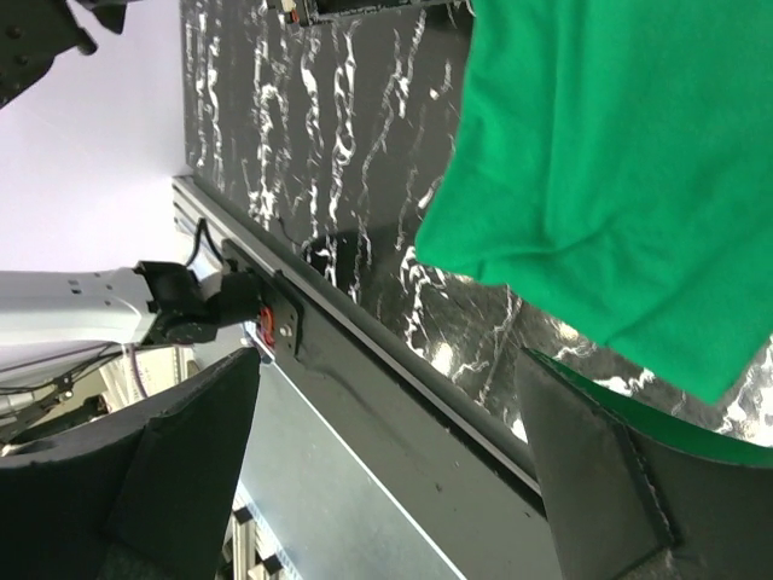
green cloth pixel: x=616, y=157
